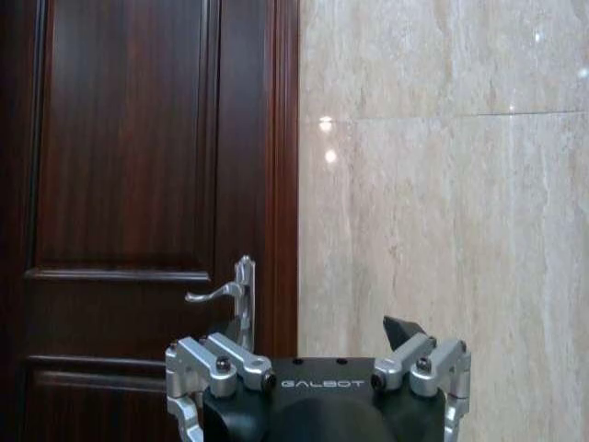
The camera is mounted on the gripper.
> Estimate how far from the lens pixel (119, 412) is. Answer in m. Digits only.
0.625
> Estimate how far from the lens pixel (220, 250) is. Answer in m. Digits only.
0.608
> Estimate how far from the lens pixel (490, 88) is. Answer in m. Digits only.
0.468
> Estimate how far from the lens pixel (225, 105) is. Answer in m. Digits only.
0.626
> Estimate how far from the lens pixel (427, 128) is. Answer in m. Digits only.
0.479
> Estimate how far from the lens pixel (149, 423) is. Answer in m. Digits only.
0.613
